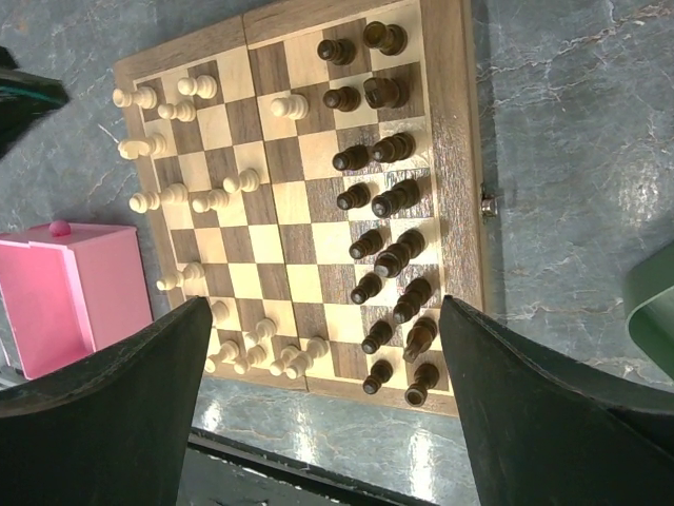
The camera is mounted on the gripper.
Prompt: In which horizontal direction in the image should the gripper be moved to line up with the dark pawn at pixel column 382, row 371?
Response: right

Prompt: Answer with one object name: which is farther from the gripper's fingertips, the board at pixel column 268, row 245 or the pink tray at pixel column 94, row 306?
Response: pink tray

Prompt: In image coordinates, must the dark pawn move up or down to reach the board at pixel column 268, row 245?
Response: up

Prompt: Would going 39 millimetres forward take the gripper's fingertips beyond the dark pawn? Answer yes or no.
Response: No.

